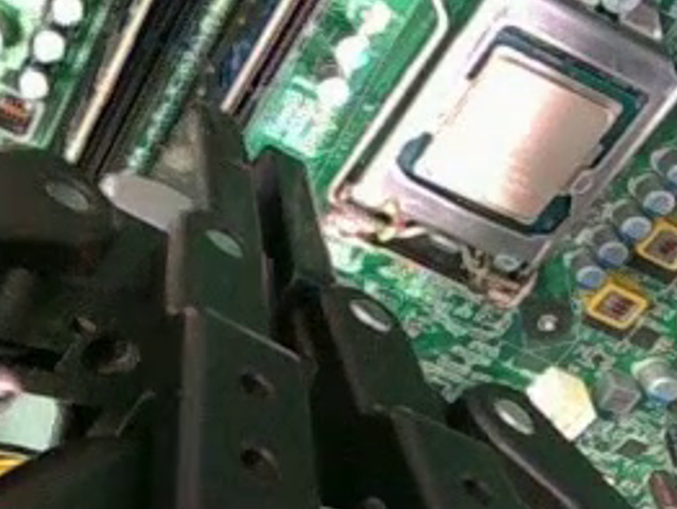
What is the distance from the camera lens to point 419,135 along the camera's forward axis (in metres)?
0.220

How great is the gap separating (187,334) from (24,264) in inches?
0.83

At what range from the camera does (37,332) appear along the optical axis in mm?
109

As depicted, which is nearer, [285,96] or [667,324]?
[285,96]

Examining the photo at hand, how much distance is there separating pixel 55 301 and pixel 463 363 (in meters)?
0.165

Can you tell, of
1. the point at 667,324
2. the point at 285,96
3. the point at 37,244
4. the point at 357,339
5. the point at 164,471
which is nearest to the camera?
the point at 164,471

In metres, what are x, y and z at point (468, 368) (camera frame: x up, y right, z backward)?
(-0.028, 0.031, -0.262)

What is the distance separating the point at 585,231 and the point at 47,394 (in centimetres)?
15.4

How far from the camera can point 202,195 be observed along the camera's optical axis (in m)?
0.142

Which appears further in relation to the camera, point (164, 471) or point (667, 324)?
point (667, 324)

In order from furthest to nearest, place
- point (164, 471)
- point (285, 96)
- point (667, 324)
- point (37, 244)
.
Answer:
point (667, 324) → point (285, 96) → point (37, 244) → point (164, 471)

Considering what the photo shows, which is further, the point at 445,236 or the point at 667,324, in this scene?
the point at 667,324

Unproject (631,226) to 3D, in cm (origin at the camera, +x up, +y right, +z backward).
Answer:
(0.6, 6.1, -23.3)

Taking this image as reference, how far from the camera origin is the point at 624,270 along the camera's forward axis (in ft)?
0.809

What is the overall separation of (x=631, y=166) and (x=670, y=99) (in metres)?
0.016

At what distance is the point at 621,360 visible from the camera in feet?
0.866

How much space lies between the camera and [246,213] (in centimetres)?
14.1

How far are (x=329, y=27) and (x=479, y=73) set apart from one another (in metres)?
0.031

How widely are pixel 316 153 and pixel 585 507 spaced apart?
123 millimetres

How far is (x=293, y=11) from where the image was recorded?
0.202m

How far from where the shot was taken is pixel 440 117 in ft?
0.713

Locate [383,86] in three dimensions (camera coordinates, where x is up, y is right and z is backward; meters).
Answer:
(0.035, 0.009, -0.218)

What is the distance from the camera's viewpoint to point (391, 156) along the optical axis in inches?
8.75
